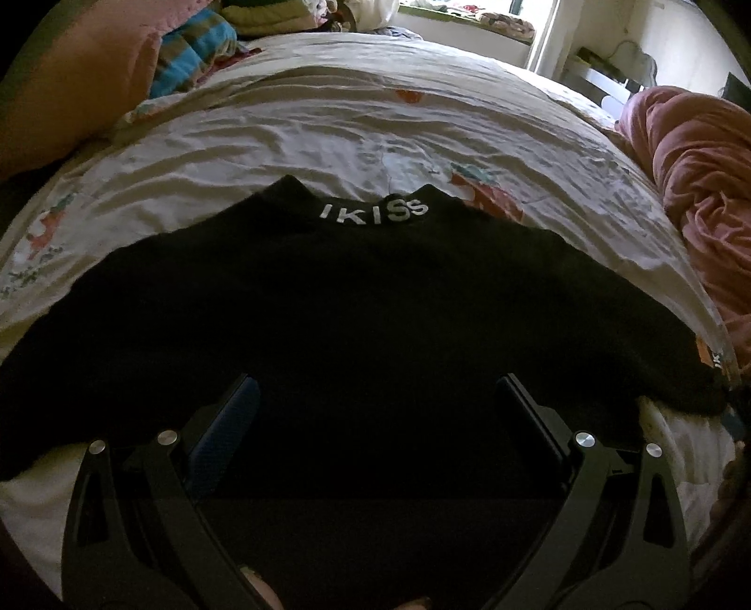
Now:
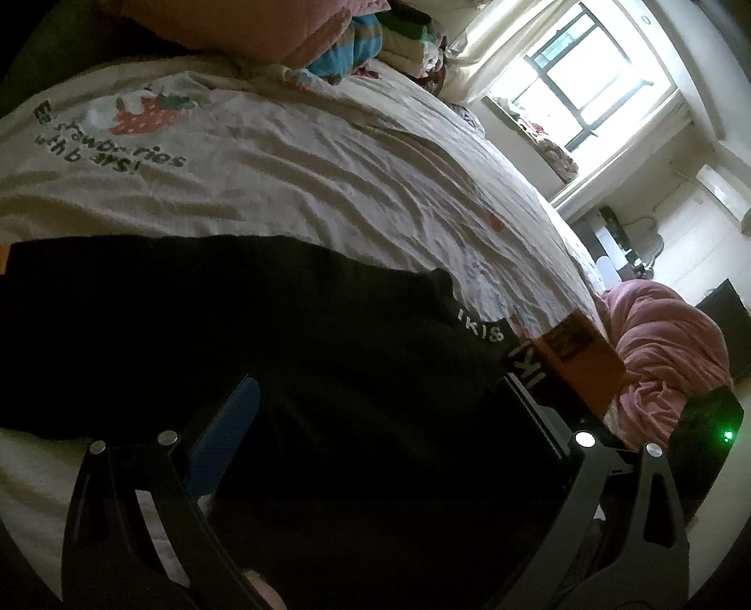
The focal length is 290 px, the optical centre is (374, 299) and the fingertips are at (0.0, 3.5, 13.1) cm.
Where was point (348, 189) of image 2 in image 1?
[187, 169]
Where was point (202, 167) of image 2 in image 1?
[74, 240]
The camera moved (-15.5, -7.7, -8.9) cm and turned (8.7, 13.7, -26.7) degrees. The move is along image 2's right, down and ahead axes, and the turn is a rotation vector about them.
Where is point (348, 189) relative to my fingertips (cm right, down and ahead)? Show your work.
Same point in image 1: (187, 169)
Lens distortion: too large to triangulate
Depth ≈ 32.0 cm
Right of the camera ≈ -3.1 cm
Down from the camera ≈ -12.7 cm
From the fingertips = (right, down, depth) - fingertips = (-3.1, -12.7, 32.0) - (0.0, 3.5, 13.1) = (-3.1, -16.2, 18.9) cm
Between the fingers? no
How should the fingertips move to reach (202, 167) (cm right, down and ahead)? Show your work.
Same point in image 1: (74, 240)
Lens distortion: too large to triangulate
Depth ≈ 21.5 cm
Right of the camera ≈ -16.1 cm
Down from the camera ≈ -12.3 cm
From the fingertips = (right, down, depth) - fingertips = (-16.1, -12.3, 21.5) - (0.0, 3.5, 13.1) = (-16.1, -15.8, 8.4) cm
Between the fingers? no
